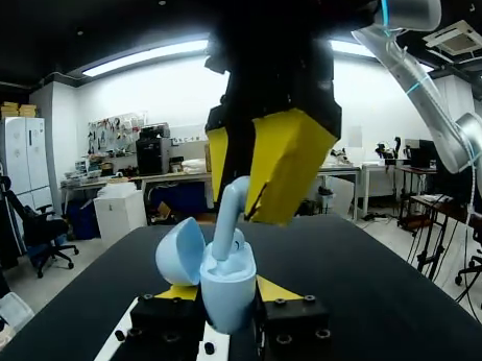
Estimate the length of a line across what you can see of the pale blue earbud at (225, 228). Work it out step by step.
Real size ~ 3.4 cm
Edges: (218, 260), (239, 177)
Apparent size = sqrt((239 - 218)**2 + (260 - 177)**2) = 86 px
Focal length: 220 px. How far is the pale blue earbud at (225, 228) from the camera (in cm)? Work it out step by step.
Depth = focal length * real size / apparent size = 220 * 3.4 / 86 = 8.7 cm
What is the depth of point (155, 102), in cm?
296.5
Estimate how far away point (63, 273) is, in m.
1.634
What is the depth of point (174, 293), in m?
0.089
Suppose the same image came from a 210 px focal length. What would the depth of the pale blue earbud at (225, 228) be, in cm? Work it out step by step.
Depth = focal length * real size / apparent size = 210 * 3.4 / 86 = 8.3 cm
